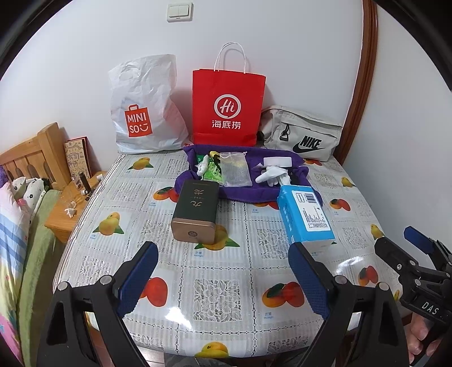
To reach the grey Nike bag at (302, 135), the green packet would have to move horizontally in the image, toward the right.
For the white Miniso bag at (144, 110) to get to the purple cloth at (243, 195), it must be dragged across the image to the right.
If the robot picked up the blue tissue pack, it would carry it to the green packet by moving it to the left in the frame.
To reach the white glove, the dark green tin at (196, 212) would have to move horizontally in the image, toward the right.
